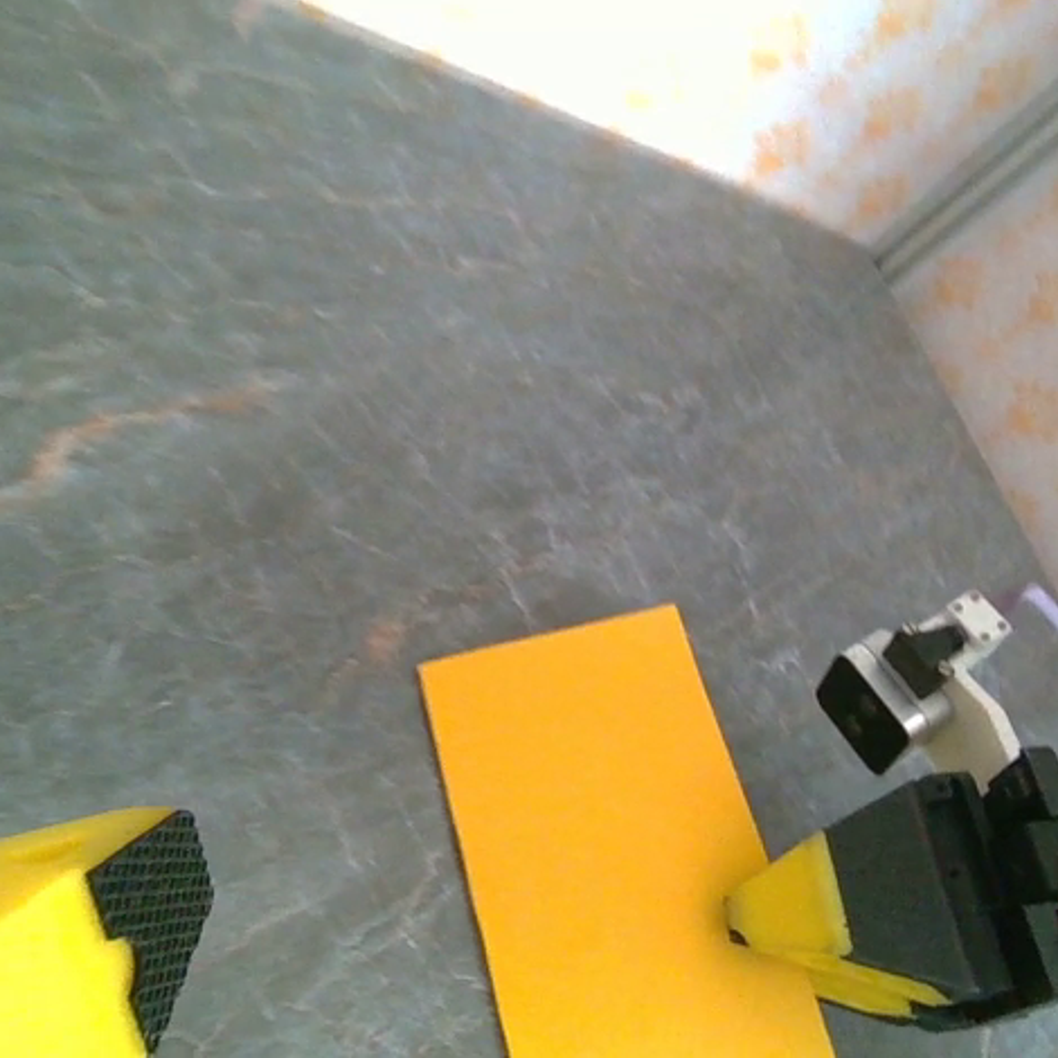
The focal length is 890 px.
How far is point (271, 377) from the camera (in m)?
0.33
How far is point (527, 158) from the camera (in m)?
0.52
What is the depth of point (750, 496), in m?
0.48
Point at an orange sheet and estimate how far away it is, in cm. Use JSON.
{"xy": [599, 804], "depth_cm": 29.0}
